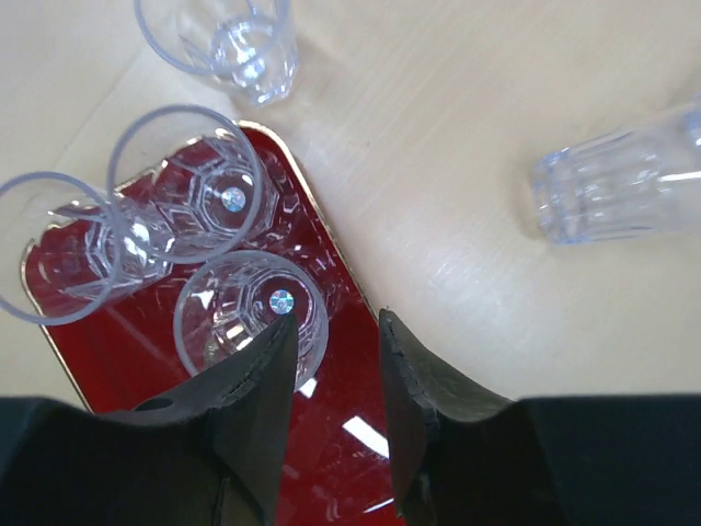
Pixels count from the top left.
> side-to-side offset of the red tray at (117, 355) from fingertips
left by 5.2 inches
> The red tray: how far in front of the fingers, along the direction the hand points?
~1.6 inches
